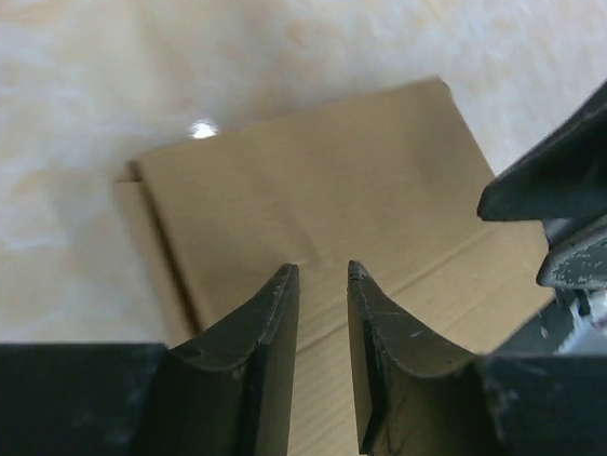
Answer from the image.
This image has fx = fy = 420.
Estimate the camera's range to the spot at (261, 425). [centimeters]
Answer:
6 centimeters
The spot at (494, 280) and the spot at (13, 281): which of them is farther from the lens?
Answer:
the spot at (494, 280)
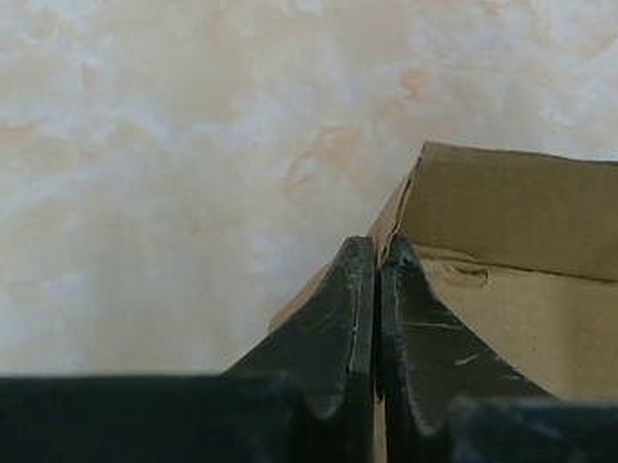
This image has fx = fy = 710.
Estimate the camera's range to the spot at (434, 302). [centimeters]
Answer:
11 centimeters
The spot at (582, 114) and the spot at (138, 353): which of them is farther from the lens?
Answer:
the spot at (582, 114)
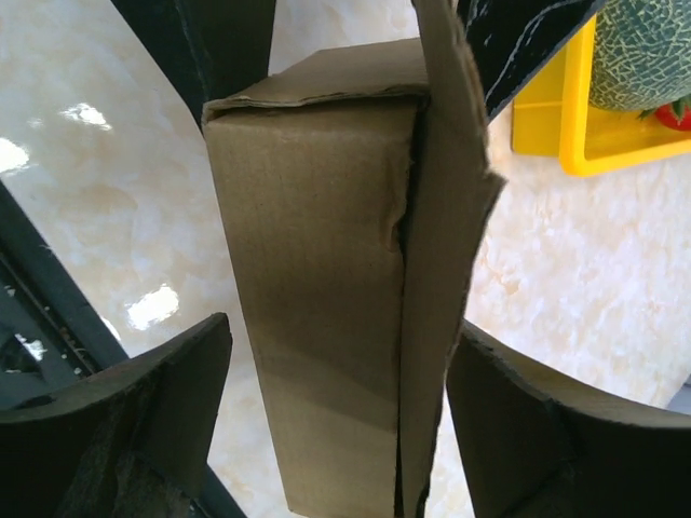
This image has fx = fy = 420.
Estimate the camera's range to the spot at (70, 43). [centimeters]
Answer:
17 centimeters
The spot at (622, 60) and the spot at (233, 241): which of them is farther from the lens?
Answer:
the spot at (622, 60)
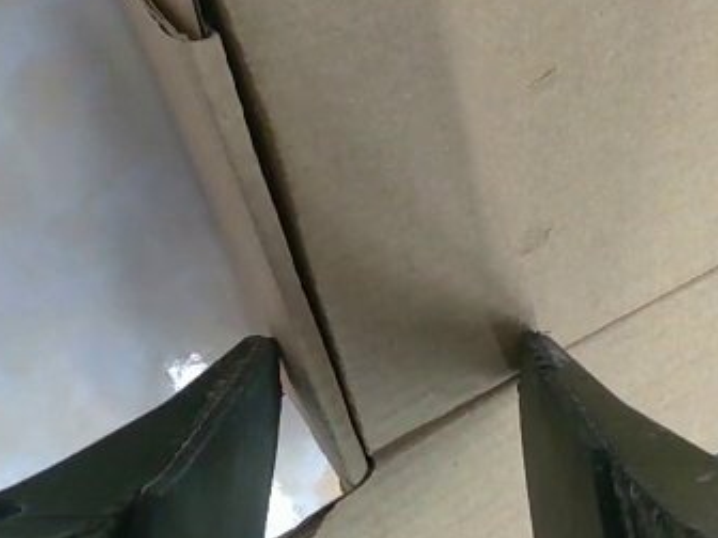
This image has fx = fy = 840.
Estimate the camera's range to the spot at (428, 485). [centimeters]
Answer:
15 centimeters
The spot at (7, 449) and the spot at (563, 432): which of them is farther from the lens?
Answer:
the spot at (7, 449)
